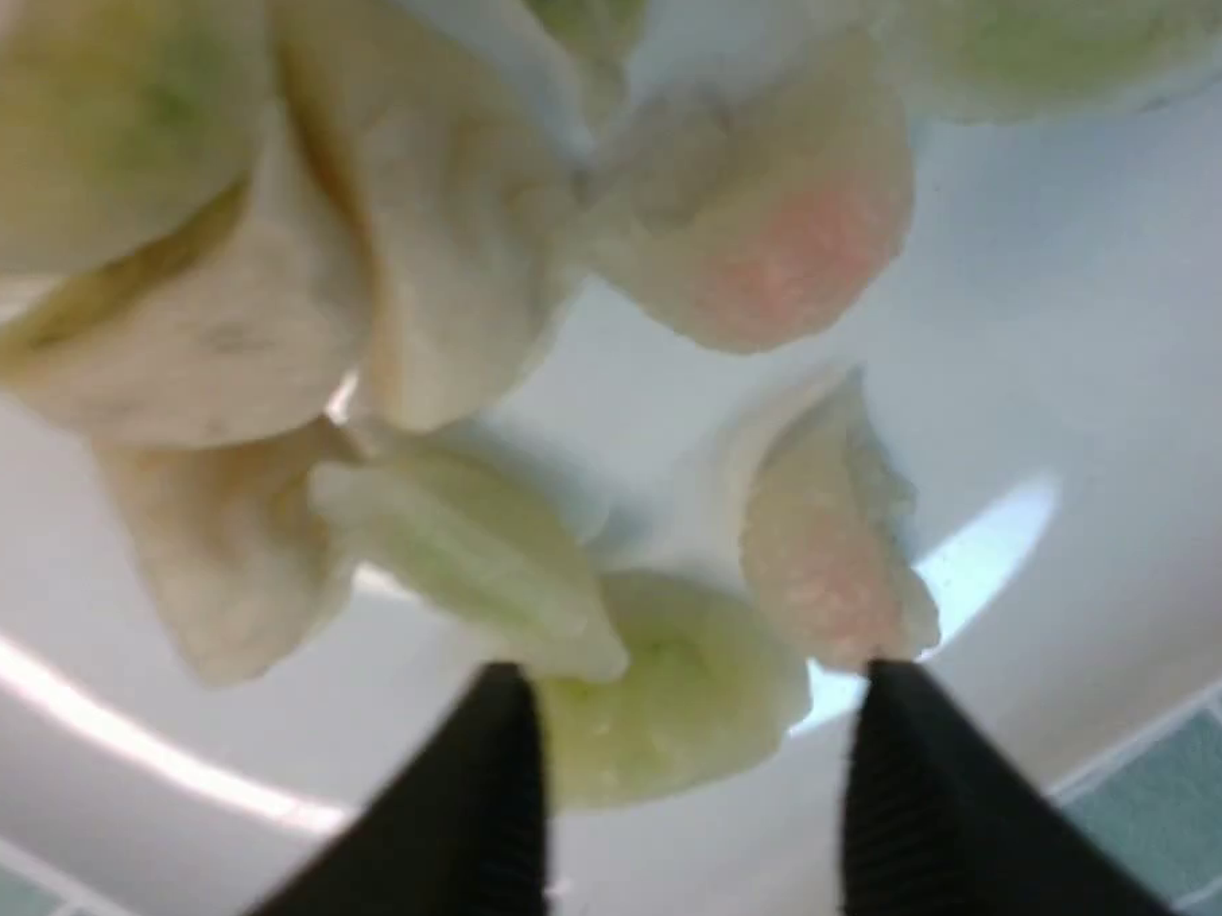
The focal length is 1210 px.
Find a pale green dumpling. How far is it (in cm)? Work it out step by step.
Location: (674, 697)
Edge pixels: (651, 569), (687, 790)
Size in the image = √((687 − 651)² + (790 − 569)²) = 224 px
Physical size ≈ 3.4 cm
Distance from the camera = focal length × physical size / size in the image = 1210 × 3.4 / 224 = 18.4 cm
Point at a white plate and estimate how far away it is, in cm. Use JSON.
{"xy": [1159, 399], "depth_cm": 16.9}
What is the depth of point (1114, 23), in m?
0.133
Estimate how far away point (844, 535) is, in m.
0.173
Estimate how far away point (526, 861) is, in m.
0.105
